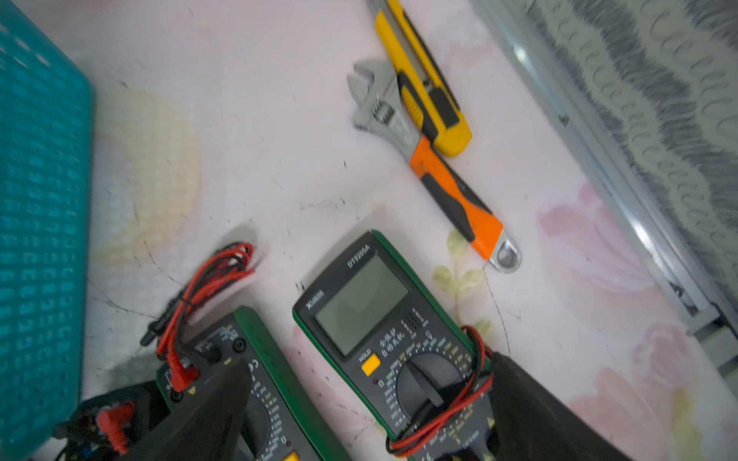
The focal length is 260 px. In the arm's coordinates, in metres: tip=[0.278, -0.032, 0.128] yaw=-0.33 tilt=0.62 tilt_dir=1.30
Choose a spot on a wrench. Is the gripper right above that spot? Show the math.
Wrench: at (439, 168)
Spot straight below the gripper: (372, 320)
Offset right in the picture ≈ 0.051 m
Offset up in the picture ≈ 0.107 m
Picture right, in the arm's axes = (cos(yaw), sin(yaw)) = (cos(-0.33), sin(-0.33)) = (0.946, -0.324)
Picture up, in the arm's axes = (-sin(yaw), cos(yaw)) = (0.324, 0.946)
Move = offset right × picture right + offset up × picture up = 0.051 × (0.946, -0.324) + 0.107 × (0.324, 0.946) = (0.083, 0.085) m
Target = tip + move = (0.278, -0.032) + (0.083, 0.085) = (0.361, 0.053) m
Length of the move = √(0.083² + 0.085²) = 0.119 m
Lined up (within 0.02 m)? 0.119 ≥ 0.02, so no
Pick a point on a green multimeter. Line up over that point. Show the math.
Green multimeter: at (360, 307)
Spot straight below the gripper: (372, 320)
Offset right in the picture ≈ -0.009 m
Offset up in the picture ≈ 0.008 m
Picture right, in the arm's axes = (cos(yaw), sin(yaw)) = (cos(-0.33), sin(-0.33)) = (0.946, -0.324)
Picture up, in the arm's axes = (-sin(yaw), cos(yaw)) = (0.324, 0.946)
Move = offset right × picture right + offset up × picture up = -0.009 × (0.946, -0.324) + 0.008 × (0.324, 0.946) = (-0.006, 0.010) m
Target = tip + move = (0.278, -0.032) + (-0.006, 0.010) = (0.272, -0.022) m
Length of the move = √((-0.006)² + 0.010²) = 0.012 m
Lined up already (within 0.02 m)? 0.012 < 0.02, so yes
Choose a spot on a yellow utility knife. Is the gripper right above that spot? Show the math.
Yellow utility knife: at (423, 79)
Spot straight below the gripper: (372, 320)
Offset right in the picture ≈ 0.041 m
Offset up in the picture ≈ 0.177 m
Picture right, in the arm's axes = (cos(yaw), sin(yaw)) = (cos(-0.33), sin(-0.33)) = (0.946, -0.324)
Picture up, in the arm's axes = (-sin(yaw), cos(yaw)) = (0.324, 0.946)
Move = offset right × picture right + offset up × picture up = 0.041 × (0.946, -0.324) + 0.177 × (0.324, 0.946) = (0.096, 0.154) m
Target = tip + move = (0.278, -0.032) + (0.096, 0.154) = (0.374, 0.122) m
Length of the move = √(0.096² + 0.154²) = 0.181 m
Lined up (within 0.02 m)? 0.181 ≥ 0.02, so no
